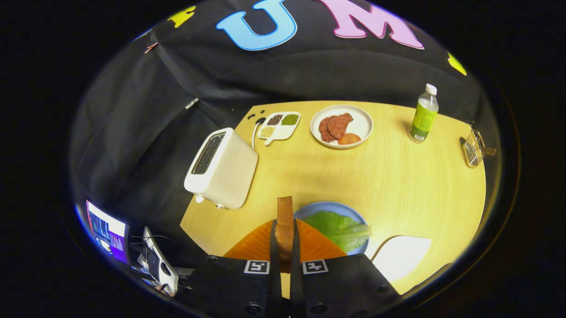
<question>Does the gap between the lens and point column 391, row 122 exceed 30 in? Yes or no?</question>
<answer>No</answer>
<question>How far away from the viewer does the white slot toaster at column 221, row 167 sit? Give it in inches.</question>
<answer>13.3 in</answer>
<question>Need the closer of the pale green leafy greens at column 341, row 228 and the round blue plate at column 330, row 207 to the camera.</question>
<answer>The pale green leafy greens</answer>
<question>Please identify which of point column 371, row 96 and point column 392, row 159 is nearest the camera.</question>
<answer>Point column 392, row 159</answer>
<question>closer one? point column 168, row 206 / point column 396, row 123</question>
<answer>Point column 396, row 123</answer>
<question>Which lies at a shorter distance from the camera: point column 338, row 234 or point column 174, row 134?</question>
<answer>Point column 338, row 234</answer>
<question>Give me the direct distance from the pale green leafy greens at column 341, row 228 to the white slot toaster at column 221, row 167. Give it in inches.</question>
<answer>12.2 in</answer>
